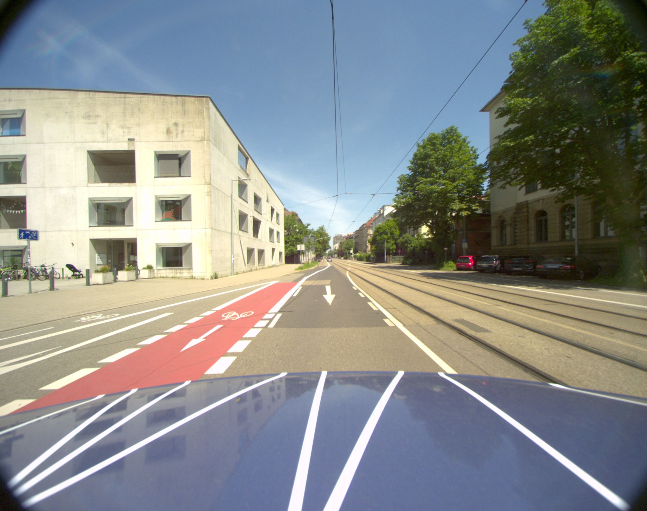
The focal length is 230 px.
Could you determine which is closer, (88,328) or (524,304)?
(88,328)

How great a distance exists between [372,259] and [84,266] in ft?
188

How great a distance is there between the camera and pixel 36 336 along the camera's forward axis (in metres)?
5.45

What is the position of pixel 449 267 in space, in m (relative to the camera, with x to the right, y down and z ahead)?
(13.56, 1.05, 24.70)

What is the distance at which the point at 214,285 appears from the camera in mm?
14782

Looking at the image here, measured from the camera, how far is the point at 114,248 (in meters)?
19.0

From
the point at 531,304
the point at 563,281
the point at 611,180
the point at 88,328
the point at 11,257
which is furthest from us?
the point at 11,257

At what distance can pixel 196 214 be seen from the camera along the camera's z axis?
16791mm

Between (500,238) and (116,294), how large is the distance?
3457cm

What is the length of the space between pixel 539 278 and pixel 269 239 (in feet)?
96.8

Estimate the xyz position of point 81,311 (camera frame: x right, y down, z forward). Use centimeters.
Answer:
(-832, 183, 776)

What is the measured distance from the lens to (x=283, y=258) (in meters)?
44.9

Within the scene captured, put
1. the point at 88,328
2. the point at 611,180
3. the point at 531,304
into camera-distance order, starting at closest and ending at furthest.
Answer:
1. the point at 88,328
2. the point at 531,304
3. the point at 611,180

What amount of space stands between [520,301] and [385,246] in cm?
4248

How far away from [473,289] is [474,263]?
1212cm

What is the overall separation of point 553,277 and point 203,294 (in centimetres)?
1954

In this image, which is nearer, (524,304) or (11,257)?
(524,304)

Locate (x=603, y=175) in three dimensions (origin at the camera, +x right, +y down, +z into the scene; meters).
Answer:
(13.41, -3.98, 10.93)

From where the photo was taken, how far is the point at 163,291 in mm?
12146

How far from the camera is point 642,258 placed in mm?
12261

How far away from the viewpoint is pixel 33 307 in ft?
26.6

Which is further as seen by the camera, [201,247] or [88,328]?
[201,247]

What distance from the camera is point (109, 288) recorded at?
40.7 feet
